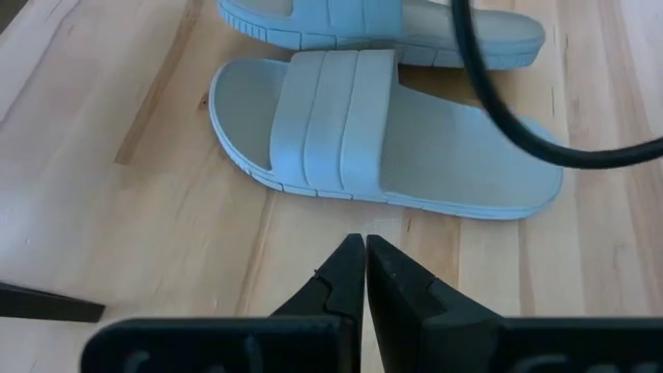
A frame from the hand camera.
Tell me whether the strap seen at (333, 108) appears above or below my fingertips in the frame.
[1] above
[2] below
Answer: 1
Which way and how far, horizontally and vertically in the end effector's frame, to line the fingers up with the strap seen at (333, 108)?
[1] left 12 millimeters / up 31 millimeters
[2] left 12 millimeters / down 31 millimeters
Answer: 1
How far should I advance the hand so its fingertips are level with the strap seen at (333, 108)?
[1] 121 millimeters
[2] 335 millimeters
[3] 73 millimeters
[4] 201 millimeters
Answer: 1
